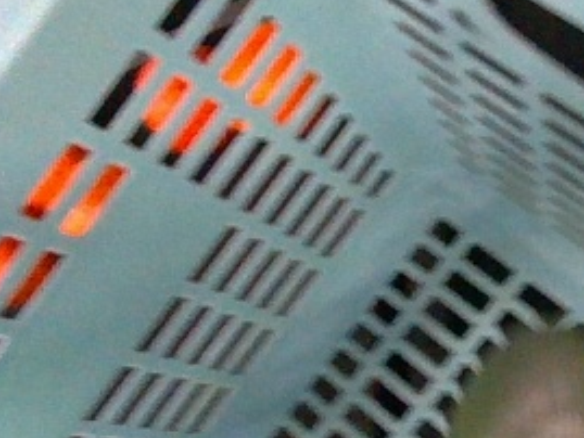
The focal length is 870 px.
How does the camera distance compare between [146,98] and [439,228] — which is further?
[439,228]

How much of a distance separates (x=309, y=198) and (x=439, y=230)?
0.219 feet

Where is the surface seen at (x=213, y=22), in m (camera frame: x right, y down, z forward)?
(-0.022, -0.058, 0.266)

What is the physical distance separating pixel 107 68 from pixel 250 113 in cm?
5.7

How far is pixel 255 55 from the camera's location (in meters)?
0.27

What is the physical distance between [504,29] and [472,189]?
0.500 ft

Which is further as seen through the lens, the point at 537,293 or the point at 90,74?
the point at 537,293

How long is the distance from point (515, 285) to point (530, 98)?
0.419ft

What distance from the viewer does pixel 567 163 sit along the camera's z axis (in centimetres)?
25.0

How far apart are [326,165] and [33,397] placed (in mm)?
129

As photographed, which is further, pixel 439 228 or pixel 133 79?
pixel 439 228

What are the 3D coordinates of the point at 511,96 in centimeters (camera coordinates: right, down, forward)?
(6.2, -3.4, 23.9)

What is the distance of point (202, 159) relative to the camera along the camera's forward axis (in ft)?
0.92

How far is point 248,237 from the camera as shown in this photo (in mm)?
318

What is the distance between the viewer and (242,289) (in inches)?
12.97

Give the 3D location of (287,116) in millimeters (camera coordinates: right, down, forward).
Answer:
(-1, -34, 293)

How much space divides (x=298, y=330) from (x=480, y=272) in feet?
0.26

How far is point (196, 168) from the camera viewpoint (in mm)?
280

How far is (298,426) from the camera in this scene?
0.37 m

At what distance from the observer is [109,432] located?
31.3 centimetres

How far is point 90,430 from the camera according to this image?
30.4cm
